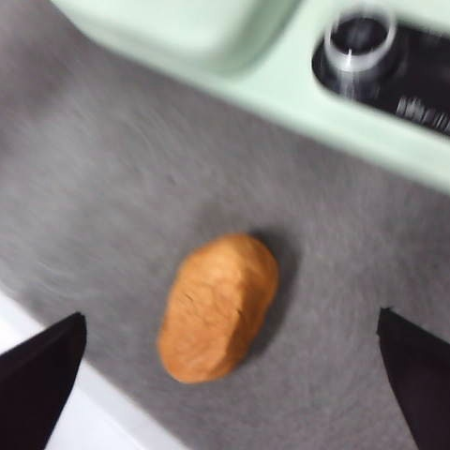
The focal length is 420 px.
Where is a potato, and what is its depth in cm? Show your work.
Pixel: (222, 291)
Endpoints: (182, 382), (247, 235)
Span in pixels = sqrt((247 - 182)^2 + (382 - 235)^2) = 161 px
Physical span ≈ 8.9 cm
Distance = focal length * physical span / span in pixels = 420 * 8.9 / 161 = 23.2 cm
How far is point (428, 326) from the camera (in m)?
0.23
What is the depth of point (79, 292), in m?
0.31
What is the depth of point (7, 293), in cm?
33.4
